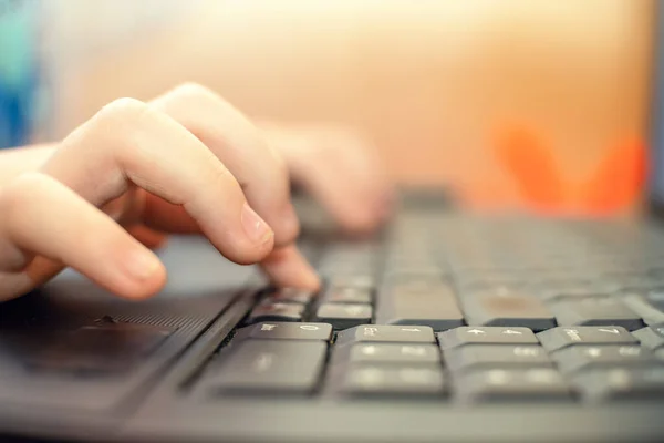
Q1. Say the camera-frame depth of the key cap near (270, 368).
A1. It's roughly 6.0 inches from the lens.

